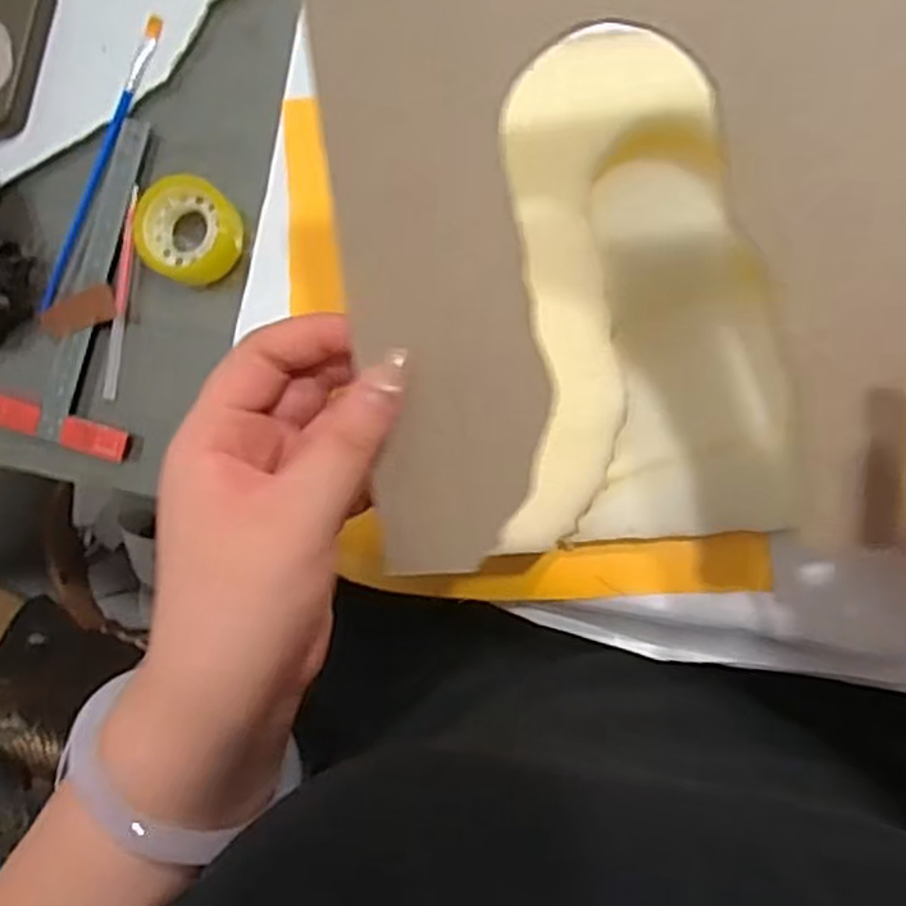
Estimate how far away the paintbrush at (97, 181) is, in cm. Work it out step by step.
Edge pixels: (158, 16), (44, 312)
Physical size across the line of sight ≈ 16.4 cm
Size in the image = √((158 - 44)² + (312 - 16)²) = 317 px
Focal length ≈ 820 px
Distance from the camera = focal length · physical size / size in the image = 820 · 16.4 / 317 = 42.4 cm
